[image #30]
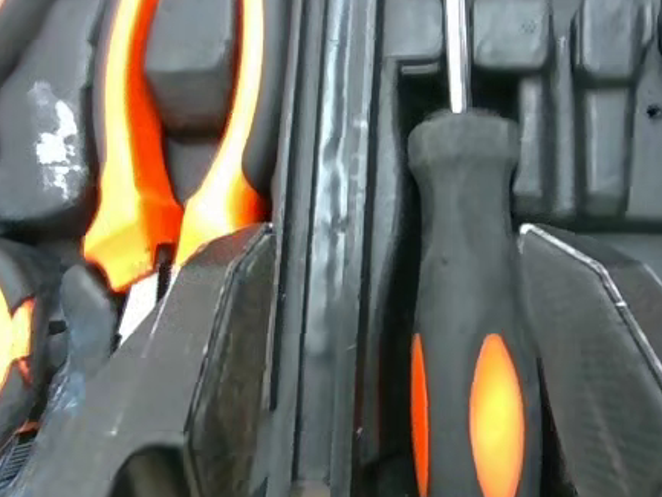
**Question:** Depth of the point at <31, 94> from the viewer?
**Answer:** 0.163 m from the camera.

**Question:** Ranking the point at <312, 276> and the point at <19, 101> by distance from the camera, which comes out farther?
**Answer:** the point at <19, 101>

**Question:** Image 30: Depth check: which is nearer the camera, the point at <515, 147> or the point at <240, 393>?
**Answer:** Should be the point at <240, 393>.

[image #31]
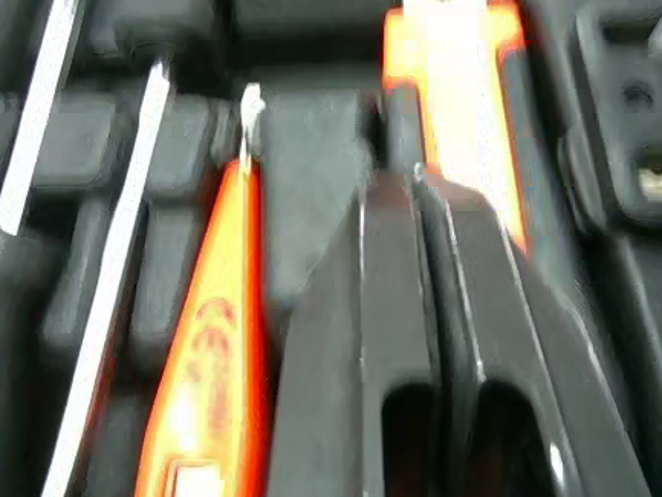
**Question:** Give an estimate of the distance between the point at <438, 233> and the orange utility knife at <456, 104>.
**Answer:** About 0.040 m.

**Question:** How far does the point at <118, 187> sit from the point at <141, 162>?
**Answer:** It's about 0.006 m.

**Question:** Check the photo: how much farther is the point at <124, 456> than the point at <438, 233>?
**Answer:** Estimated 0.024 m.

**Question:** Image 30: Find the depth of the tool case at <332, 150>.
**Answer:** The tool case at <332, 150> sits about 0.128 m away.

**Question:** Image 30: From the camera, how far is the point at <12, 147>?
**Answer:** 0.163 m or so.

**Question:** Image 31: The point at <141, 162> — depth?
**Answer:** Roughly 0.110 m from the viewpoint.

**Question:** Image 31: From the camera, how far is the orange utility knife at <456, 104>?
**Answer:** Somewhere near 0.102 m.

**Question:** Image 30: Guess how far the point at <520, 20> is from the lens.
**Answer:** Estimated at 0.125 m.

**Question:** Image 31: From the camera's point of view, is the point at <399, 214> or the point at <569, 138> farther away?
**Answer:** Probably the point at <569, 138>.

